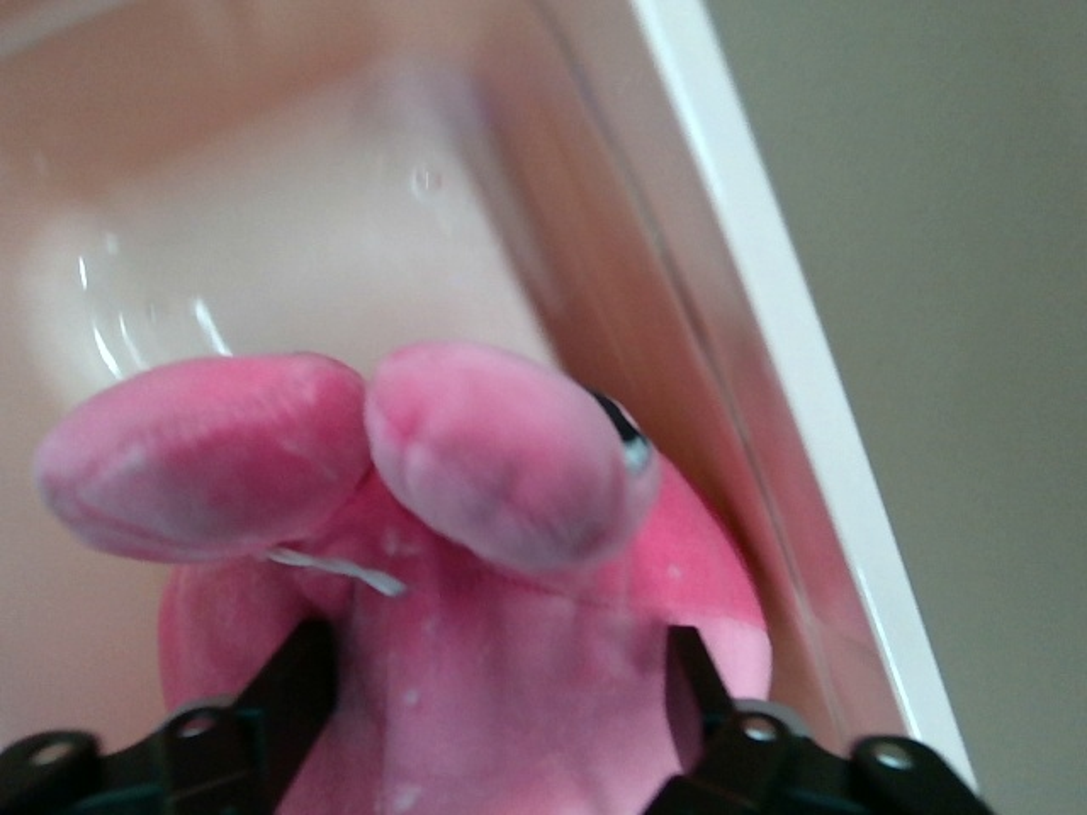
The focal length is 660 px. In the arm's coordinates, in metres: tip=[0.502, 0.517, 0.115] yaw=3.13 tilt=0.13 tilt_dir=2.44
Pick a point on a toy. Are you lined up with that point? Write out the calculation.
Toy: pixel (495, 459)
Spot straight below the gripper: (504, 649)
Gap right in the image ≈ -0.002 m
Gap up in the image ≈ 0.059 m
Image right, in the arm's axes = (cos(yaw), sin(yaw)) = (cos(3.13), sin(3.13)) = (-1.000, 0.012)
Image up, in the arm's axes = (-sin(yaw), cos(yaw)) = (-0.012, -1.000)
Move = gap right · image right + gap up · image up = -0.002 · (-1.000, 0.012) + 0.059 · (-0.012, -1.000) = (0.001, -0.059) m
Goal = tip + move = (0.502, 0.517) + (0.001, -0.059) = (0.503, 0.458) m
Length of the move = √(0.001² + (-0.059)²) = 0.059 m
Lined up (within 0.02 m)? 0.059 ≥ 0.02, so no
